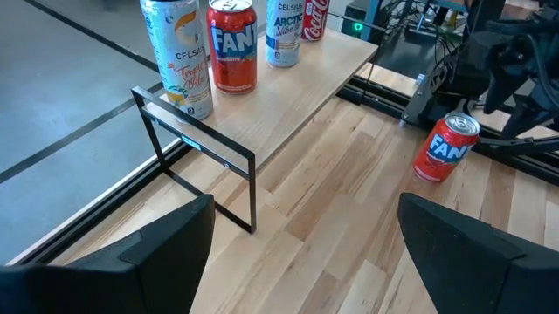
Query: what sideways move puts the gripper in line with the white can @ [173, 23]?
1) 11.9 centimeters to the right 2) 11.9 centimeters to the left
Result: 2)
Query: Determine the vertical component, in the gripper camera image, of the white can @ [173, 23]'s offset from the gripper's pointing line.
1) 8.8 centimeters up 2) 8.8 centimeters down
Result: 1)
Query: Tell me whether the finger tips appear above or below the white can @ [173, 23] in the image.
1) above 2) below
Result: 2)
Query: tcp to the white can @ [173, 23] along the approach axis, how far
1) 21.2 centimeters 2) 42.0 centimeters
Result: 1)
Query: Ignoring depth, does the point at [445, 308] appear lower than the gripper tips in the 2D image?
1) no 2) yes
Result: 2)
